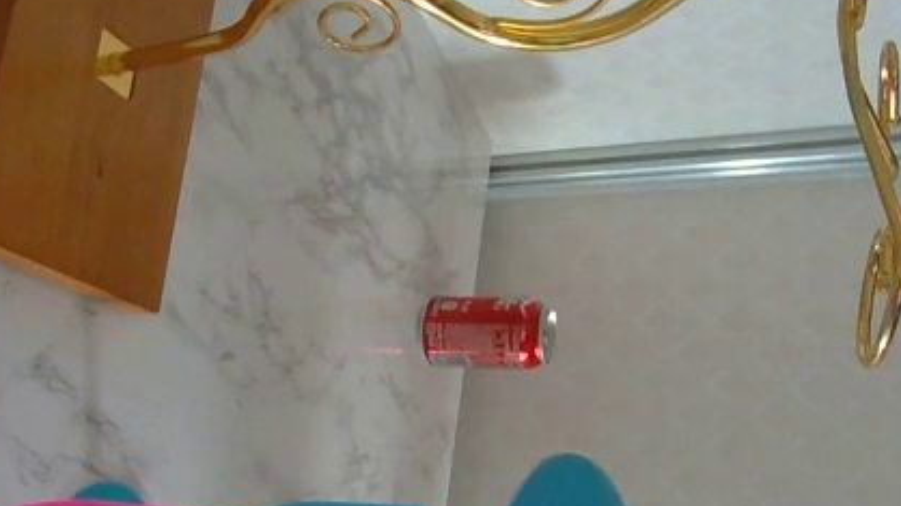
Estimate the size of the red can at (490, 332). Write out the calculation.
Physical span ≈ 11.6 cm
Endpoints: (423, 332), (555, 332)
Span in pixels = 555 - 423 = 132 px
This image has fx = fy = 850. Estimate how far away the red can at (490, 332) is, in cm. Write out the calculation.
Distance from the camera = focal length * physical span / span in pixels = 850 * 11.6 / 132 = 74.7 cm
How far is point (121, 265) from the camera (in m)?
0.401
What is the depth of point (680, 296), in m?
0.882
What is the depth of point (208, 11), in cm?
45.4
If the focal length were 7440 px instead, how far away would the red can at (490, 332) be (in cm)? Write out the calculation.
Distance from the camera = focal length * physical span / span in pixels = 7440 * 11.6 / 132 = 653.8 cm
